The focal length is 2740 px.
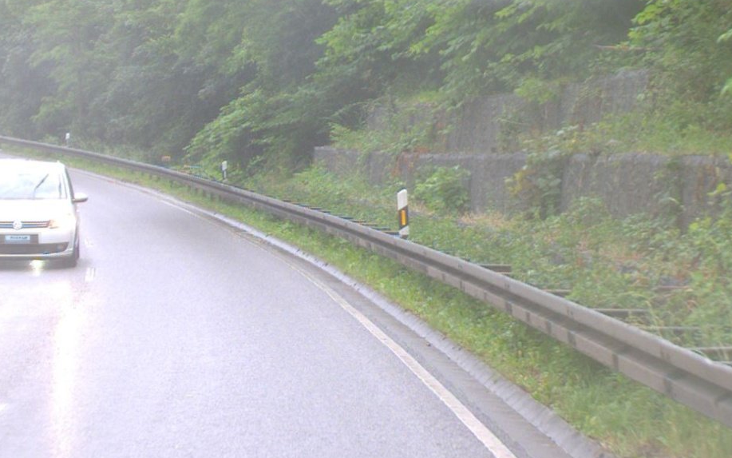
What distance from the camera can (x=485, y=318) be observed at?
2617cm

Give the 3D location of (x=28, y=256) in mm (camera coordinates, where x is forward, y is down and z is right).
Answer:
(42838, 417, -5280)

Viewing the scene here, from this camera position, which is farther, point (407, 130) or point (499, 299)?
point (407, 130)

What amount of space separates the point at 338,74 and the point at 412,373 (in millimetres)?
43435

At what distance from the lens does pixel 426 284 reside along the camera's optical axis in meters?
33.6

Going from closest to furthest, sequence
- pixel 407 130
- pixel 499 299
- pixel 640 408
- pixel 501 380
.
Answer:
pixel 640 408 < pixel 501 380 < pixel 499 299 < pixel 407 130

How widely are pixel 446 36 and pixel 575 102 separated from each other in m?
11.8

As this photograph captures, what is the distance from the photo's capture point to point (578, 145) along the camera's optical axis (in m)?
33.1

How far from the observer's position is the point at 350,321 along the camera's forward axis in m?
29.4

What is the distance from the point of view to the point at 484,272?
2541 cm

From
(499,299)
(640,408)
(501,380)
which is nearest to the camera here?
(640,408)

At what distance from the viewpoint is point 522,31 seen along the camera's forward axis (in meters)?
39.9

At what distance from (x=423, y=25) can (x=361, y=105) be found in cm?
1408

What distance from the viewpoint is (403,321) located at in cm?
2934

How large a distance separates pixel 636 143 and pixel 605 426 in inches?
479

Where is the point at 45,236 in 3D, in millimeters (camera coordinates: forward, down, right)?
(42809, 116, -5002)

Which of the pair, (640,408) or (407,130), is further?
(407,130)

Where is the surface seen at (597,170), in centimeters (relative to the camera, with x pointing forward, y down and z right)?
(3028, -64, 256)

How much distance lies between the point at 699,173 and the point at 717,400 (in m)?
10.3

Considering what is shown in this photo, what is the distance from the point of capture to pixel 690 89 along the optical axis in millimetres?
28577

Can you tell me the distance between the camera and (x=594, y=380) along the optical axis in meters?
18.6

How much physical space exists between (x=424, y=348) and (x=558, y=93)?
1245 cm
